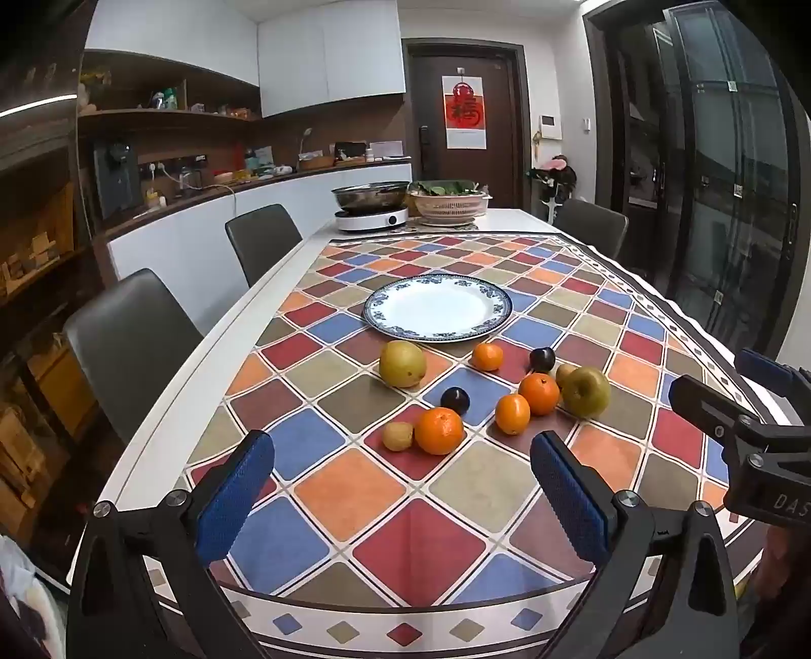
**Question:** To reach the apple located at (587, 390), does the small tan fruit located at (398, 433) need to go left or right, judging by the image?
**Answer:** right

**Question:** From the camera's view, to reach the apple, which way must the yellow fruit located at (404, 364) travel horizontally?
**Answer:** right

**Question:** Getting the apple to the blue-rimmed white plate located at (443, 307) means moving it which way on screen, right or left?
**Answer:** left

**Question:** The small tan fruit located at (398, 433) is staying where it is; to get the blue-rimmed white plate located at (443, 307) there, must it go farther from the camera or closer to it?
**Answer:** closer

